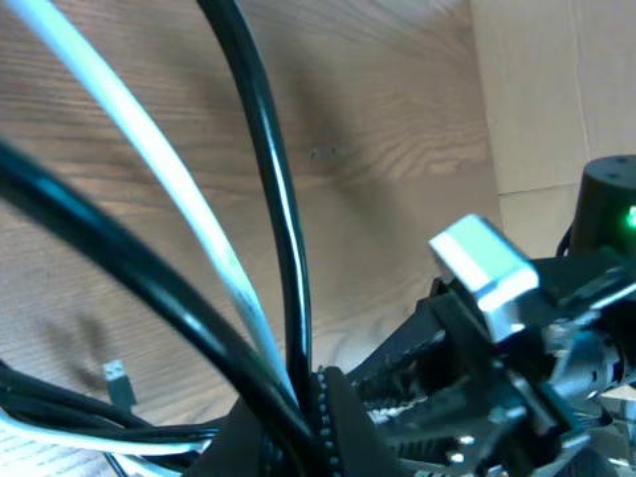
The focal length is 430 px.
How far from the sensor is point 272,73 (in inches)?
18.59

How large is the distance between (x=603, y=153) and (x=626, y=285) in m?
0.704

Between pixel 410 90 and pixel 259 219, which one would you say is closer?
pixel 259 219

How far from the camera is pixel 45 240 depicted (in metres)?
0.300

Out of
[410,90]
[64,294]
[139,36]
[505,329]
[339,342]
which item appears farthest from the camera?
[410,90]

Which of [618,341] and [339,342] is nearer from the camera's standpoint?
[618,341]

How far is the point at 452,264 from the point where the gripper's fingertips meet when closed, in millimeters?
105

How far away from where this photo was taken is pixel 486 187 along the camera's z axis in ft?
2.865

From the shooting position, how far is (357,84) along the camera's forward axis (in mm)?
585

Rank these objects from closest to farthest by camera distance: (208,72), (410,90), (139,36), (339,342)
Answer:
(139,36)
(208,72)
(339,342)
(410,90)

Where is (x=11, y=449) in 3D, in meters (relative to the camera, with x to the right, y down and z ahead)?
(-0.205, 0.141, 0.276)

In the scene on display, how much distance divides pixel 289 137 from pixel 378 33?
0.871 feet

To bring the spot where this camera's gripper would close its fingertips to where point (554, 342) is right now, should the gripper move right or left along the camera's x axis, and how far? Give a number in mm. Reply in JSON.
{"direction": "right", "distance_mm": 103}

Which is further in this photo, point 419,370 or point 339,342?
point 339,342

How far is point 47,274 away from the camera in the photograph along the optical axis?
0.982ft

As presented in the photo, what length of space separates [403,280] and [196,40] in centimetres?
41.3

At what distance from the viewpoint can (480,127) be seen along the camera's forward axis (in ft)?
2.850

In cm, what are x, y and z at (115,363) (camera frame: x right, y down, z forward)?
(-15.9, 9.8, 33.0)

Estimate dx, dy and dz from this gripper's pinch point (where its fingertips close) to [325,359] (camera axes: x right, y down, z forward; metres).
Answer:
(0.013, 0.107, 0.406)

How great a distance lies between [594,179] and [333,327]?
1.139 ft

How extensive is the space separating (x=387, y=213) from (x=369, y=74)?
197 mm

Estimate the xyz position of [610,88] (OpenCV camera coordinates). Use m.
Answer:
(0.502, -0.259, 0.756)

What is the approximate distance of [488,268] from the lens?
0.171 m

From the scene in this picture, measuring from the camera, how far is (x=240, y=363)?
67 millimetres

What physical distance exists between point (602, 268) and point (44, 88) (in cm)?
37.2

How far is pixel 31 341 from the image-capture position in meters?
0.289

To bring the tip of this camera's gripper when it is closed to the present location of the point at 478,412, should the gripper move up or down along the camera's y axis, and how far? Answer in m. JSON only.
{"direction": "down", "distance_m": 0.041}
